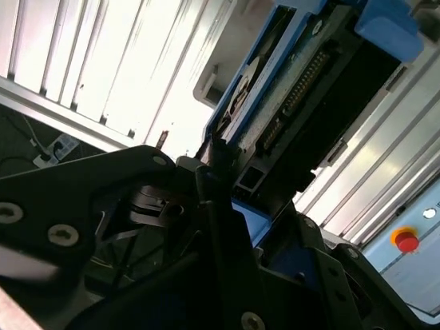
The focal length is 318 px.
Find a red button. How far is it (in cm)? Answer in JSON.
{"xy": [404, 240], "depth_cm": 44.7}
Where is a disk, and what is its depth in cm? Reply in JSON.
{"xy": [304, 80], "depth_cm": 10.3}
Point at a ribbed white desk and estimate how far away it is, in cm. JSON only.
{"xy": [113, 64], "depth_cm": 38.4}
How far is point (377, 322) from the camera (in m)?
0.095
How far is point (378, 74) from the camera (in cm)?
9.6
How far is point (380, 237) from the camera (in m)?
0.476
